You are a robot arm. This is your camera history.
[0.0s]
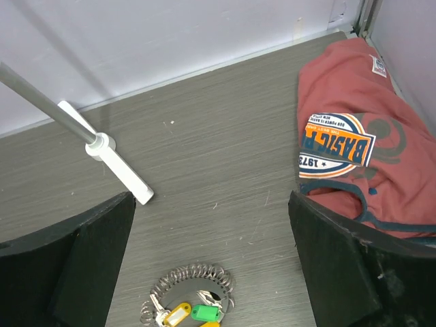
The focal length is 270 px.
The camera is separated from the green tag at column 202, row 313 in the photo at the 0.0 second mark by 16 inches.
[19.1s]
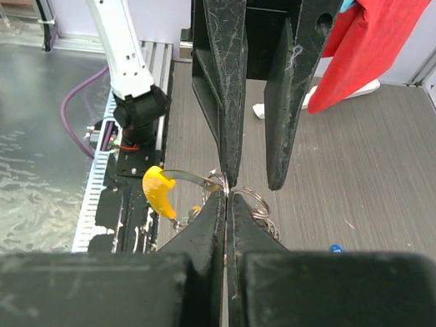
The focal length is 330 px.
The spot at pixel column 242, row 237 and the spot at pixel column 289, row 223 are 22 inches apart.
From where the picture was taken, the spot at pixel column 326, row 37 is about 6 inches away.
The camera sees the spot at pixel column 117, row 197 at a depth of 24 inches.
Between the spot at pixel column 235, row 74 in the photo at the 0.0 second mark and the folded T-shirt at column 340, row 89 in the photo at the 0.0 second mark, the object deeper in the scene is the spot at pixel column 235, row 74 in the photo at the 0.0 second mark.
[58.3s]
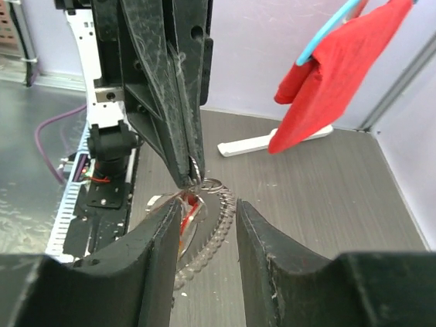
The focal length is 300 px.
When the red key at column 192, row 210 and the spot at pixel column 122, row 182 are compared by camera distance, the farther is the spot at pixel column 122, row 182.
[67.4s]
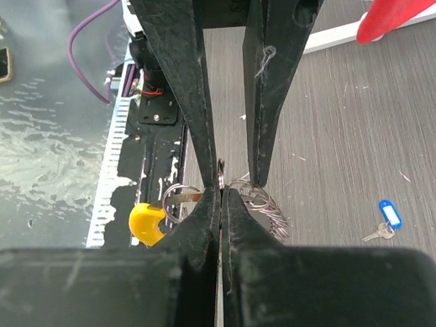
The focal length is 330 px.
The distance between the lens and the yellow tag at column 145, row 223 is 8 inches.
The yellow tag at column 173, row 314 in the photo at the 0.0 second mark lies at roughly 16 inches from the camera.
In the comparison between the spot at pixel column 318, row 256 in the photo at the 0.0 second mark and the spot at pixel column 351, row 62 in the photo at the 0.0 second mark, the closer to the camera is the spot at pixel column 318, row 256 in the photo at the 0.0 second mark.
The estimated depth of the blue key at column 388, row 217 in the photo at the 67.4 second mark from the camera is 20 inches.
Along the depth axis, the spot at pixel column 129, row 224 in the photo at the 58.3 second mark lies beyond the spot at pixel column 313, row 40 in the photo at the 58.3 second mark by 7 inches.
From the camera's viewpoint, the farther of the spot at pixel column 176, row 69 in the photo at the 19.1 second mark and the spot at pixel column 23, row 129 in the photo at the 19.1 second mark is the spot at pixel column 176, row 69 in the photo at the 19.1 second mark.
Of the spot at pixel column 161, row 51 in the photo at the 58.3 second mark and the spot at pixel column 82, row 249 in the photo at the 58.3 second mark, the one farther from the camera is the spot at pixel column 82, row 249 in the photo at the 58.3 second mark.
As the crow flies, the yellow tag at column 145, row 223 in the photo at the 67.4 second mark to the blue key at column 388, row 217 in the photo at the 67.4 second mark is 18 inches.
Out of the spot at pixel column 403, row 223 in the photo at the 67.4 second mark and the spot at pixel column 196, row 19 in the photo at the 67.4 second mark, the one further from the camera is the spot at pixel column 403, row 223 in the photo at the 67.4 second mark.
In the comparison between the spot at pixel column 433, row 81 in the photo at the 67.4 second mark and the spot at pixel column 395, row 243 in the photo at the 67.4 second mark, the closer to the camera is the spot at pixel column 395, row 243 in the photo at the 67.4 second mark.
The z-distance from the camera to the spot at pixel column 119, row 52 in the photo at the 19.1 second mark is 20 inches.
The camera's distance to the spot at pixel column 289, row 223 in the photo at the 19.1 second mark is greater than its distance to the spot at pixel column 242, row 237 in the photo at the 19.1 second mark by 21 inches.
